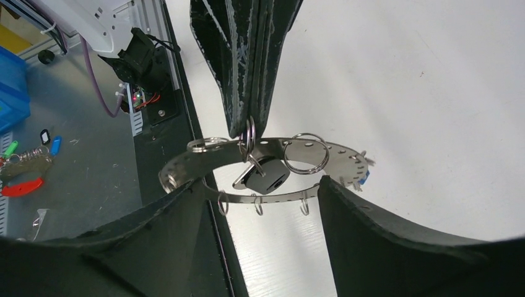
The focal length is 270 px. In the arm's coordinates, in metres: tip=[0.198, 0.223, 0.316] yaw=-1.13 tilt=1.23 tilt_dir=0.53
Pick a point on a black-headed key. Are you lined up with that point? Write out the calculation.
Black-headed key: at (264, 176)
Going straight down, the gripper lands at: (260, 182)
Gap right in the picture ≈ 0.004 m
Gap up in the picture ≈ 0.002 m
Picture right, in the arm's axes = (cos(yaw), sin(yaw)) = (cos(-1.13), sin(-1.13)) = (0.427, -0.904)
Picture up, in the arm's axes = (-sin(yaw), cos(yaw)) = (0.904, 0.427)
Move = gap right · picture right + gap up · picture up = 0.004 · (0.427, -0.904) + 0.002 · (0.904, 0.427) = (0.004, -0.003) m
Goal = tip + move = (0.198, 0.223) + (0.004, -0.003) = (0.202, 0.220) m
Length of the move = √(0.004² + (-0.003)²) = 0.005 m
Lined up (within 0.02 m)? 0.005 < 0.02, so yes
